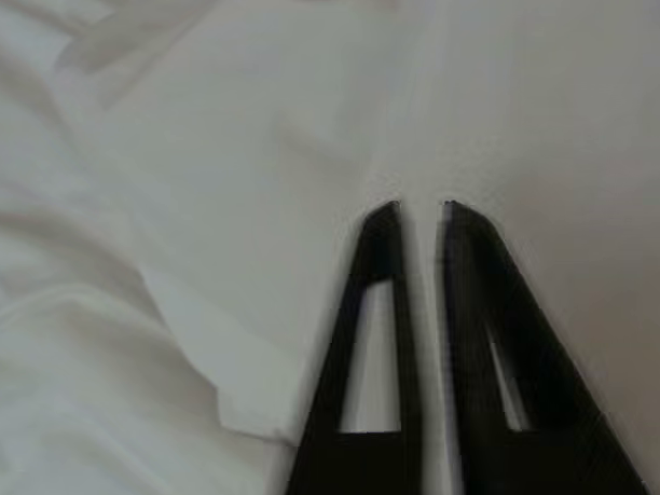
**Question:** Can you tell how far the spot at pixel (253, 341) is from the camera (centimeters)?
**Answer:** Roughly 28.3 cm

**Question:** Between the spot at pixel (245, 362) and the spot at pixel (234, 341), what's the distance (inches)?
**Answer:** Roughly 0.4 in

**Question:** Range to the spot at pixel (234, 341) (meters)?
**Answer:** Roughly 0.286 m

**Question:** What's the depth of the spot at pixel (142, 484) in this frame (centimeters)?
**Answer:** Roughly 35.7 cm

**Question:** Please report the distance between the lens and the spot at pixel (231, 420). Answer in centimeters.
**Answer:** Roughly 33.0 cm

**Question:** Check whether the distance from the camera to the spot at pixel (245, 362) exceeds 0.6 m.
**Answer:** No

